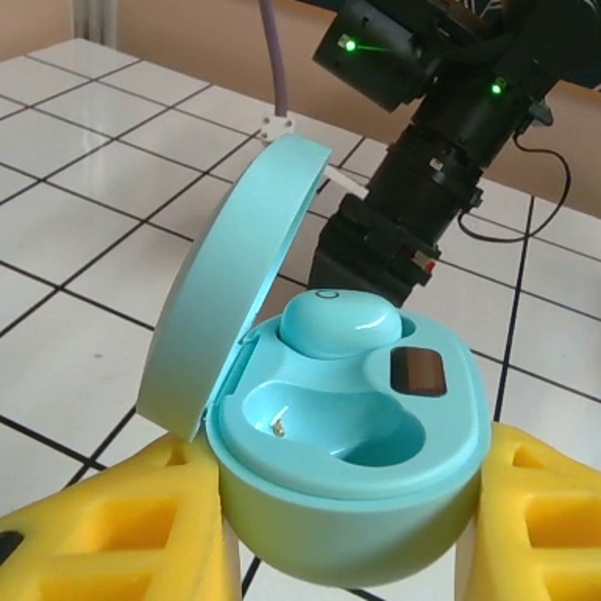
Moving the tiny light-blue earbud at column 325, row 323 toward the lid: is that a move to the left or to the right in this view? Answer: Left.
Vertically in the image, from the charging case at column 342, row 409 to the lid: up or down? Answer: Up.
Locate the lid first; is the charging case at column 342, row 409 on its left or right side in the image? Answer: Right.
